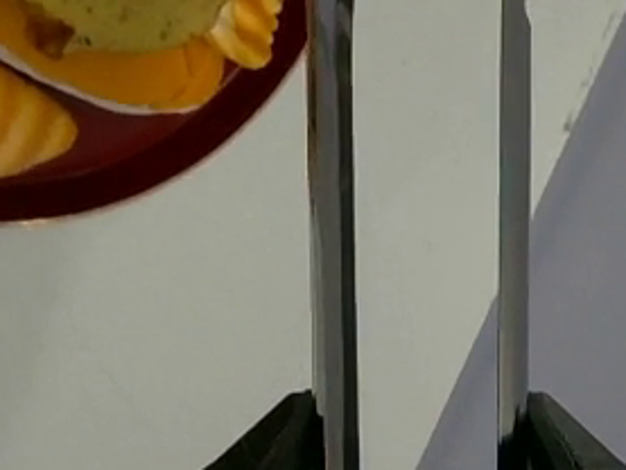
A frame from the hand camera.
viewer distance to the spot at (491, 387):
78.6 cm
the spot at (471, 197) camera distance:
67.8 cm
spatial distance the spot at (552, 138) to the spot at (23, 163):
43.7 cm
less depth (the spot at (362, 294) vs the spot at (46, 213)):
The spot at (46, 213)
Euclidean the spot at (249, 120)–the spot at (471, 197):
25.6 cm
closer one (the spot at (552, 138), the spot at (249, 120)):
The spot at (249, 120)
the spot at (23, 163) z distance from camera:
41.1 cm
